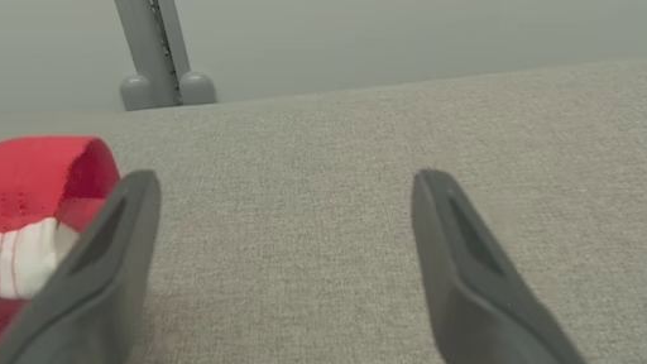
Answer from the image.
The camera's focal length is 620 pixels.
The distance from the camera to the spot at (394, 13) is 67.9 cm.
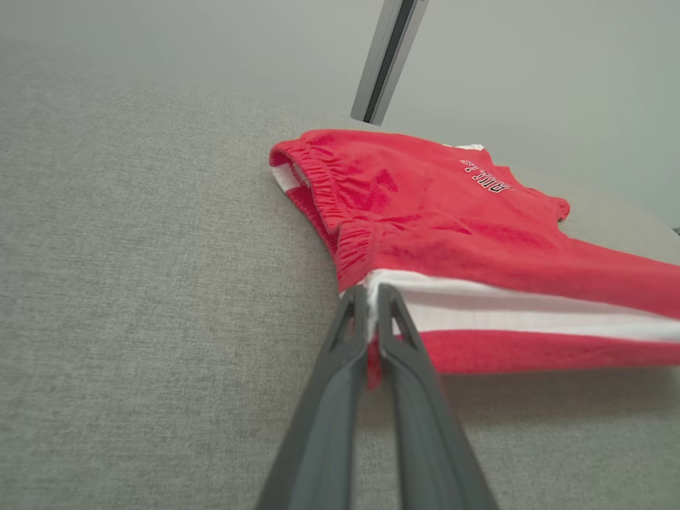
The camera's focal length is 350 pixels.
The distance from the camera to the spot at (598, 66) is 64.7 cm.
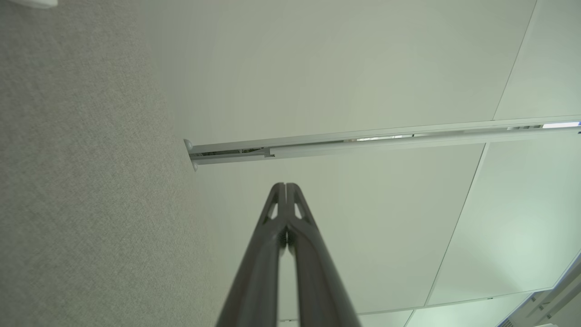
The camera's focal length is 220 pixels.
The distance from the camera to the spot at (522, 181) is 85.6 cm.
